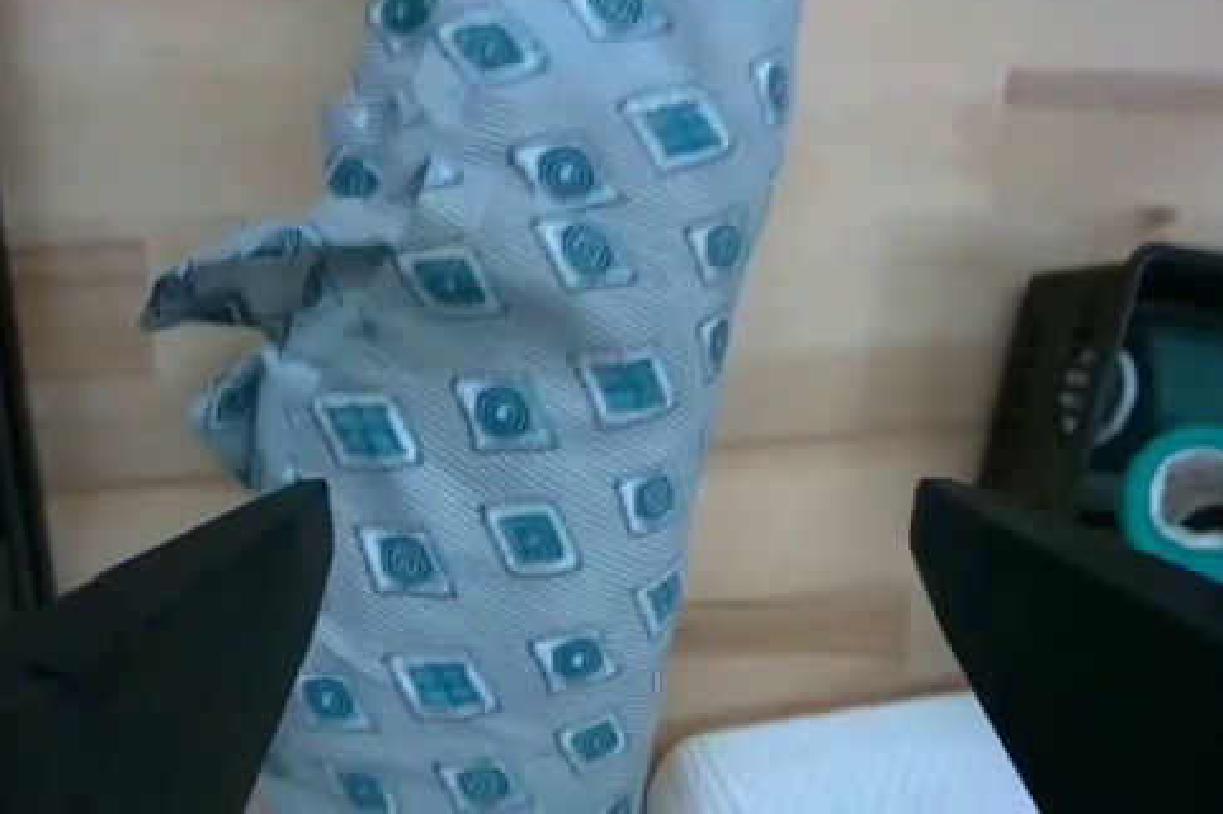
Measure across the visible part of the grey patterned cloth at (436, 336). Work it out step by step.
Real span ~ 13.4 cm
Endpoints: (164, 277), (717, 397)
Apparent span = sqrt((717 - 164)**2 + (397 - 277)**2) = 566 px
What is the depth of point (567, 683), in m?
0.19
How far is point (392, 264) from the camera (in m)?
0.16
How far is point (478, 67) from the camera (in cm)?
17.0
